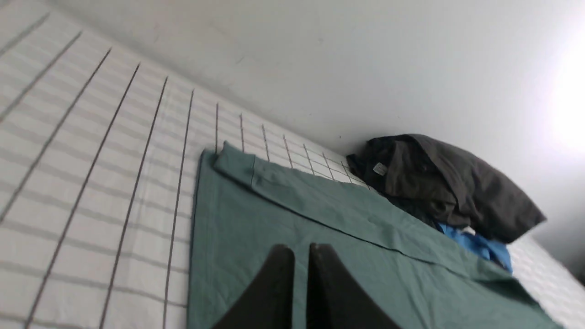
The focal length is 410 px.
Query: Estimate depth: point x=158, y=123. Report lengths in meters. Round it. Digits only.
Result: 0.58
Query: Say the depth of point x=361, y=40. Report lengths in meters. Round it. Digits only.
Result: 0.79
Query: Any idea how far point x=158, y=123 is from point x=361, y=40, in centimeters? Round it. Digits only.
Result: 42
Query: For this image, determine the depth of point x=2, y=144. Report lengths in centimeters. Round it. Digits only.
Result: 39
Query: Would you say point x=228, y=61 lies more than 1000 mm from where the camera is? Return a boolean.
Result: false
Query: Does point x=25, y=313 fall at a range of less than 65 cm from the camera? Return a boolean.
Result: true
